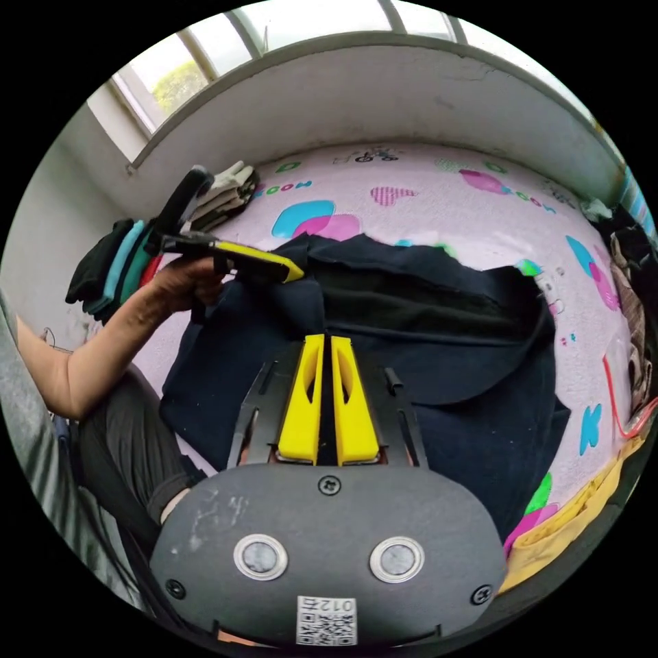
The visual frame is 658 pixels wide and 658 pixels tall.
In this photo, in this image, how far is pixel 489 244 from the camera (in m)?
0.27

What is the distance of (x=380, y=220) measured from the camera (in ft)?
1.12

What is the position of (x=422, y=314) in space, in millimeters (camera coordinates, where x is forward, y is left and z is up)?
(233, -118, 25)

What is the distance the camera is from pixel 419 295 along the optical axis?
9.56 inches

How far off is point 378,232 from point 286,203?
293mm

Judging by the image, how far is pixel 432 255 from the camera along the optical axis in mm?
262

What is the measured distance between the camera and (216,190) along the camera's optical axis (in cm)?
41.2

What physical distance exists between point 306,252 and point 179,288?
0.678ft

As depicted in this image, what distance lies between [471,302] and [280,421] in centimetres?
28.2

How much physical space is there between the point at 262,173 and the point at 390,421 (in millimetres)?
954

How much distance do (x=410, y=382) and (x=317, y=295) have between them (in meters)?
0.17

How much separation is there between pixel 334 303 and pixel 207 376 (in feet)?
0.76

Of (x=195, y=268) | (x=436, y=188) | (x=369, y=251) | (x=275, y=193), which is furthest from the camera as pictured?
(x=275, y=193)

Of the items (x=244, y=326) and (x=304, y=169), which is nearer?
(x=244, y=326)

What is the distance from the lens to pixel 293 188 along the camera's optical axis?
47.8cm

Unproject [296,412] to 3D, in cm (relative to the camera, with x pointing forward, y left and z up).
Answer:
(7.0, 1.3, -3.0)

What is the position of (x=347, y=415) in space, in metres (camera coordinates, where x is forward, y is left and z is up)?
(0.070, -0.006, -0.031)

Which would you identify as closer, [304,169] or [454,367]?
[454,367]

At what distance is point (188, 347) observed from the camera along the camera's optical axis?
0.996ft

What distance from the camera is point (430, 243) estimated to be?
0.29 meters

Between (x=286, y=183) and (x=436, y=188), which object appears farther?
(x=286, y=183)

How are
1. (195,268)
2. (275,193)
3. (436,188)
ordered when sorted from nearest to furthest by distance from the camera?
(195,268) → (436,188) → (275,193)

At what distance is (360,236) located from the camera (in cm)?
31.1
